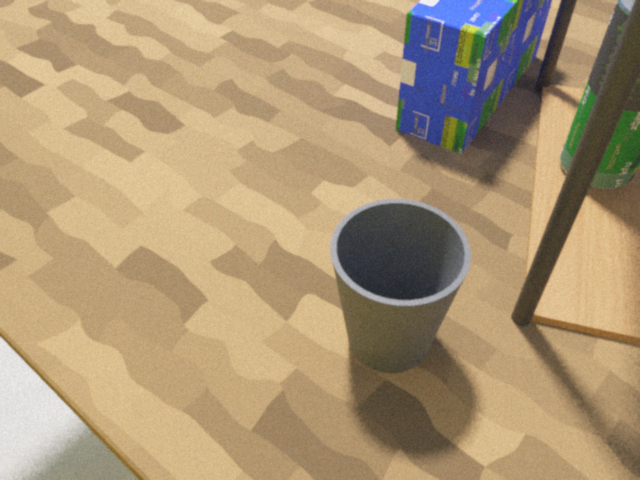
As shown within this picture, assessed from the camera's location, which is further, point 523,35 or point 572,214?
point 523,35

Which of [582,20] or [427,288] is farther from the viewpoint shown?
[582,20]

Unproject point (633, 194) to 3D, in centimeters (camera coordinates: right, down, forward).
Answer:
(22.5, -3.3, 43.4)

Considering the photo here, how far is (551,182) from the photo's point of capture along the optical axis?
44.3cm

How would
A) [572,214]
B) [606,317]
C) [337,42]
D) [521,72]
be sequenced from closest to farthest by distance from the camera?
[572,214] → [606,317] → [521,72] → [337,42]

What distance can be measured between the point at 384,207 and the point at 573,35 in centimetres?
38.2

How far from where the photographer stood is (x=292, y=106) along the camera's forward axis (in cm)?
51.9

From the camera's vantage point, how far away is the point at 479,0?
16.87 inches

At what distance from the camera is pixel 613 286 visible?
0.380 metres

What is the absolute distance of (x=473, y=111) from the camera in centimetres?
45.1

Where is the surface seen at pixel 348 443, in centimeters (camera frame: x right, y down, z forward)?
(1.5, 10.8, 32.3)

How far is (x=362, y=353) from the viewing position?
0.342m

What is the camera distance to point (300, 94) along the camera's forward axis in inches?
20.89

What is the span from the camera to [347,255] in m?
0.330

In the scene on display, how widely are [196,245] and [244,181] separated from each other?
0.069 metres

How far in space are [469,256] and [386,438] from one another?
108 millimetres

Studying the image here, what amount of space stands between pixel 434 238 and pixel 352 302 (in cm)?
6.3
